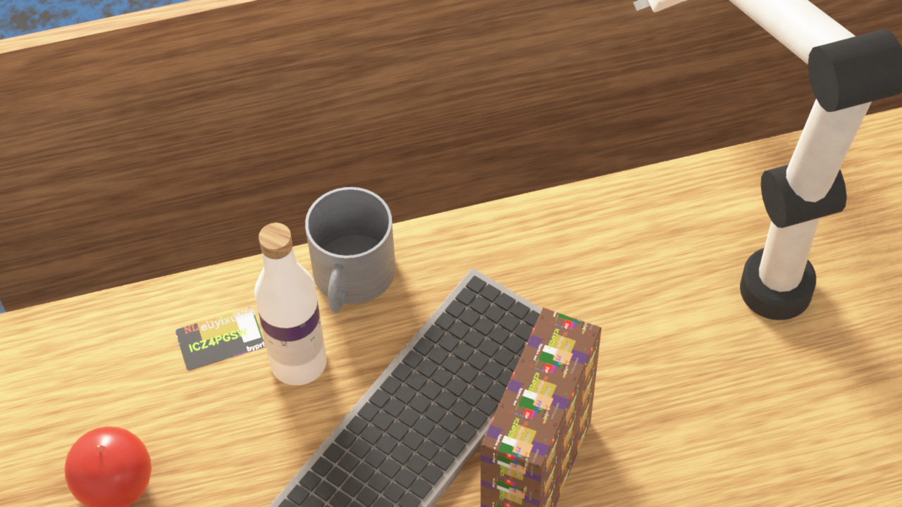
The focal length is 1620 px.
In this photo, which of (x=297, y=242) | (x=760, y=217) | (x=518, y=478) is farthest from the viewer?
(x=297, y=242)

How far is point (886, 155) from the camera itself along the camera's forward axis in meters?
1.844

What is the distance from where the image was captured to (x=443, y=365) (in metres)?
1.680

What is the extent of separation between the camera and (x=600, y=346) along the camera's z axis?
170.9 cm

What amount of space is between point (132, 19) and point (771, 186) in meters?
0.731

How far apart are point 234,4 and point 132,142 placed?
0.249 metres

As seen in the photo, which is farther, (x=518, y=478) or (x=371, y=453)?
(x=371, y=453)

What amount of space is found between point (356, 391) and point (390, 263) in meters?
0.145

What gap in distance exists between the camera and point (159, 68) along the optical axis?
6.110 ft

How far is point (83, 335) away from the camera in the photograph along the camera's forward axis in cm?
172.7

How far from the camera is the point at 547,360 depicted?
148.4 centimetres

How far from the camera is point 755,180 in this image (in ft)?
5.995

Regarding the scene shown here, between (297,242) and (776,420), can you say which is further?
(297,242)

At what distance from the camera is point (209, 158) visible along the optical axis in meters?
2.018

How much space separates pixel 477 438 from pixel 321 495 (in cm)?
16.7

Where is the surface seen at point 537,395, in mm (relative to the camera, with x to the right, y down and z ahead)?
(78, 128, 1463)

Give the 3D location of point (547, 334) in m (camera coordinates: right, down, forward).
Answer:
(0.089, 0.075, 1.499)
